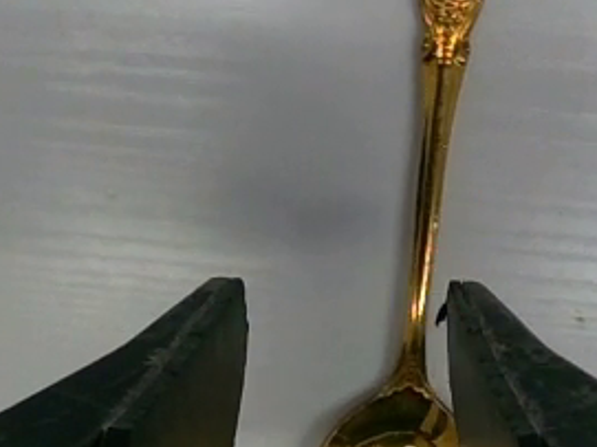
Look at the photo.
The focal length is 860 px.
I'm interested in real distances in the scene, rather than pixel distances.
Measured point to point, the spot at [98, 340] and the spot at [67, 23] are 7 centimeters apart.
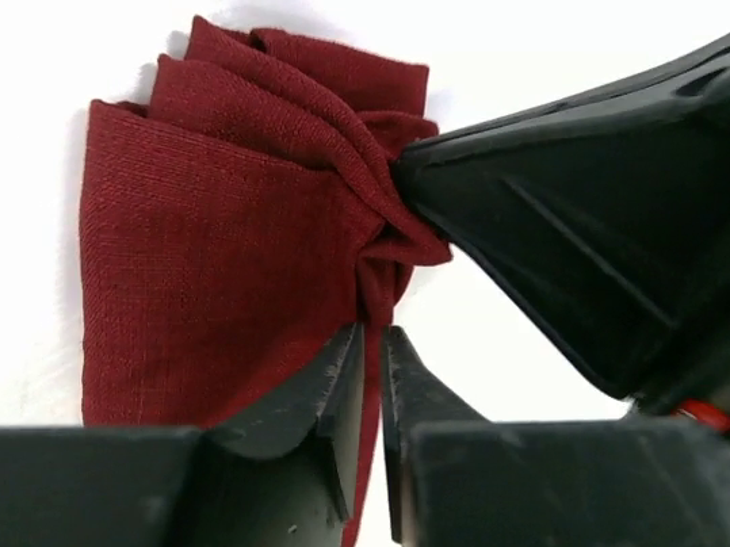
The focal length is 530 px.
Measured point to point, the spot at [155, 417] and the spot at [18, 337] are 4 centimeters apart.
